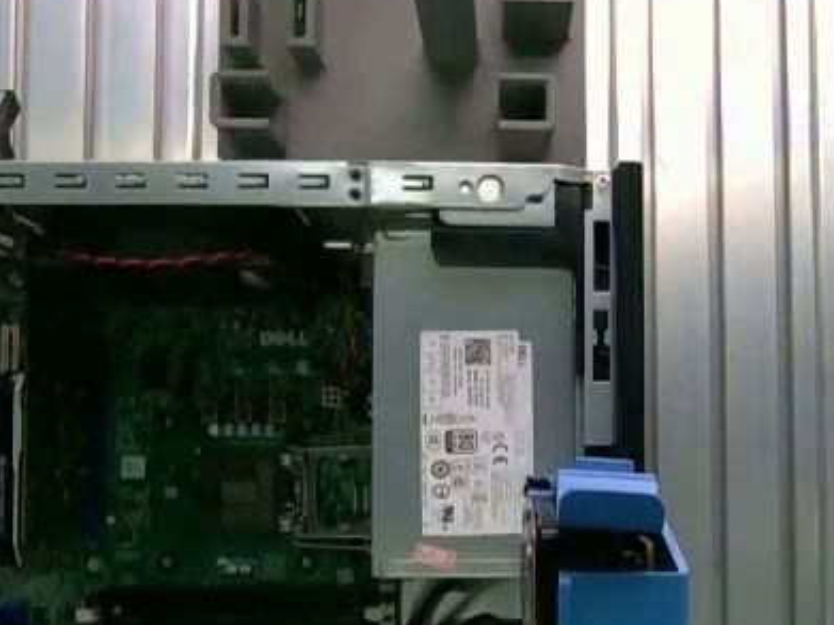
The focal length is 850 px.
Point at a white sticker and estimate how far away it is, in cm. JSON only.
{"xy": [472, 372], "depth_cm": 32.1}
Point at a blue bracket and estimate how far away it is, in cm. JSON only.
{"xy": [619, 617], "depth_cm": 12.8}
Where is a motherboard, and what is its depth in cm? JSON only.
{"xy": [161, 457], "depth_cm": 45.3}
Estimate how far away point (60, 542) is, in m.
0.416
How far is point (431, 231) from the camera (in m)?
0.315
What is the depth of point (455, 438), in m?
0.320
